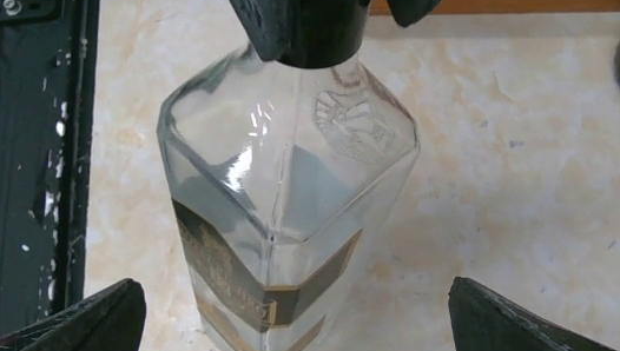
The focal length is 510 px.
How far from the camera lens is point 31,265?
36.2 cm

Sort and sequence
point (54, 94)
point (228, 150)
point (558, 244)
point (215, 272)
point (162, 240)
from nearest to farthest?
point (228, 150)
point (215, 272)
point (558, 244)
point (162, 240)
point (54, 94)

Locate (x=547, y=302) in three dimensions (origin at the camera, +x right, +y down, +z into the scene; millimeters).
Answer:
(153, 81, 320)

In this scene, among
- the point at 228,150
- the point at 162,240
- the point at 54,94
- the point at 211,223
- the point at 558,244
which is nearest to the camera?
the point at 228,150

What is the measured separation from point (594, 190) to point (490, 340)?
27.3 centimetres

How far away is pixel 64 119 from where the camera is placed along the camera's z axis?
1.315 feet

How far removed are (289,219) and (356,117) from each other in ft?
0.106

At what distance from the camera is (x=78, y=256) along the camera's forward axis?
1.192 feet

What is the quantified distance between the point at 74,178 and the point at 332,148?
0.310m

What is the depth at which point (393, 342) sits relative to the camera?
0.321m

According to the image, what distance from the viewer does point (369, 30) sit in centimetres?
40.0

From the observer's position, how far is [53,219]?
14.69 inches

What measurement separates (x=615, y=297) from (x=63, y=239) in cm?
38.0

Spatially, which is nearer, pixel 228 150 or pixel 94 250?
pixel 228 150

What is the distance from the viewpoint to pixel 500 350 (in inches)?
4.31

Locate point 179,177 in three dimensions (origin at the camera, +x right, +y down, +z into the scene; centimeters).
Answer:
(-4.0, 0.1, 15.7)

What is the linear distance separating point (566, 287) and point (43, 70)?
1.383ft

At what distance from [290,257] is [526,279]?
0.242m

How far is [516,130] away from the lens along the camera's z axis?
361 mm

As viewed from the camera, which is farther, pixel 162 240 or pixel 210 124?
pixel 162 240

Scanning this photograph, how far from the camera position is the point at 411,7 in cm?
11.7

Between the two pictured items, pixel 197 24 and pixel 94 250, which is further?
pixel 197 24

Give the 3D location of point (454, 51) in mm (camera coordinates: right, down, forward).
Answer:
(107, -92, 387)
